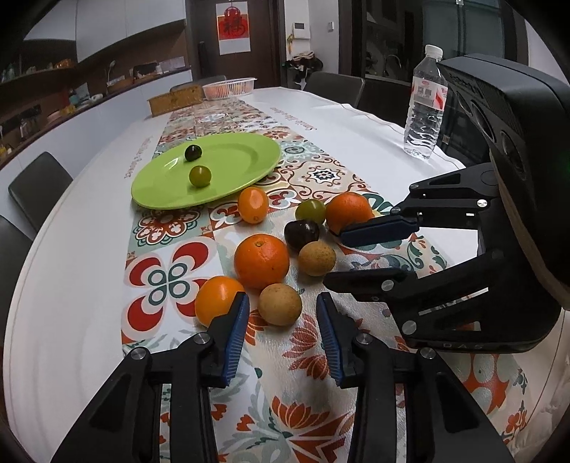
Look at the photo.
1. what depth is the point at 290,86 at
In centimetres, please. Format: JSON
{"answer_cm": 191.5}
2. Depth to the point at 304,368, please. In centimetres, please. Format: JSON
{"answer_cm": 11.9}
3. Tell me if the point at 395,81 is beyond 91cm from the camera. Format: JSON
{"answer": true}
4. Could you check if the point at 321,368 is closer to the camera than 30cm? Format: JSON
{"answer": true}
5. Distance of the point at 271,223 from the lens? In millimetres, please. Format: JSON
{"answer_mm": 211}
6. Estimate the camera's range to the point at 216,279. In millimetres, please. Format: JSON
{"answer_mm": 138}
